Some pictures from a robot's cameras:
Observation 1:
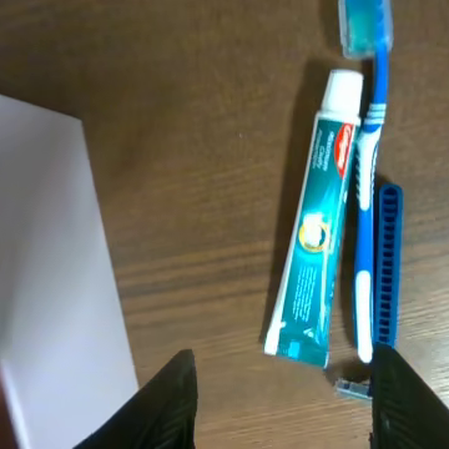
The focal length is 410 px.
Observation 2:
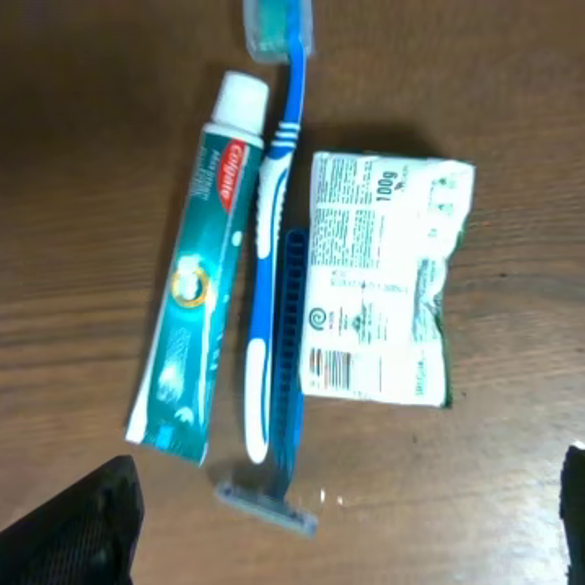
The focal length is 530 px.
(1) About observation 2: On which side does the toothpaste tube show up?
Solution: left
